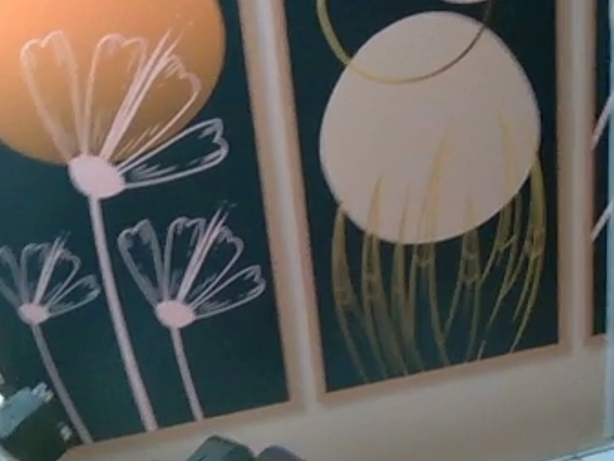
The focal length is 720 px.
what depth is the spot at pixel column 567, row 284 at
Give it in centimeters.
Answer: 90.1
how far the spot at pixel column 567, row 284 from the spot at pixel column 245, row 33
Give it in centimeters.
Answer: 49.4
Please tell me the depth of the spot at pixel column 275, row 191 as seen from the camera. Give it in centimeters.
Answer: 78.0
Camera-to-spot at pixel column 128, row 97 range? Give it in centimeters.
Answer: 71.6
